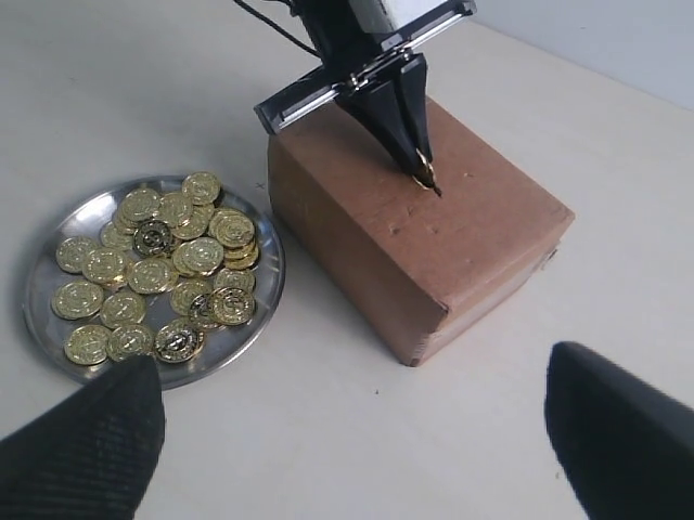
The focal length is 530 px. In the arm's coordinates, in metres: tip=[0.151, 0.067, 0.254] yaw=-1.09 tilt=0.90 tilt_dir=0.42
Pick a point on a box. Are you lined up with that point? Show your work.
Box: pixel (425, 262)
Spot straight below the gripper: (307, 502)
Error right in the image ≈ 0.068 m
Error up in the image ≈ 0.133 m
Image right, in the arm's axes = (cos(yaw), sin(yaw)) = (cos(-1.09), sin(-1.09)) = (0.462, -0.887)
Image up, in the arm's axes = (-sin(yaw), cos(yaw)) = (0.887, 0.462)
Move = error right × image right + error up × image up = 0.068 × (0.462, -0.887) + 0.133 × (0.887, 0.462) = (0.149, 0.001) m
Goal = tip + move = (0.151, 0.067) + (0.149, 0.001) = (0.300, 0.068) m
Length of the move = √(0.149² + 0.001²) = 0.149 m
Lined up (within 0.02 m)? 0.149 ≥ 0.02, so no
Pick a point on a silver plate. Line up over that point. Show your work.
Silver plate: pixel (228, 343)
Spot straight below the gripper: (307, 502)
Error right in the image ≈ -0.066 m
Error up in the image ≈ 0.110 m
Image right, in the arm's axes = (cos(yaw), sin(yaw)) = (cos(-1.09), sin(-1.09)) = (0.462, -0.887)
Image up, in the arm's axes = (-sin(yaw), cos(yaw)) = (0.887, 0.462)
Move = error right × image right + error up × image up = -0.066 × (0.462, -0.887) + 0.110 × (0.887, 0.462) = (0.067, 0.109) m
Goal = tip + move = (0.151, 0.067) + (0.067, 0.109) = (0.218, 0.176) m
Length of the move = √(0.067² + 0.109²) = 0.128 m
Lined up already (within 0.02 m)? 0.128 ≥ 0.02, so no
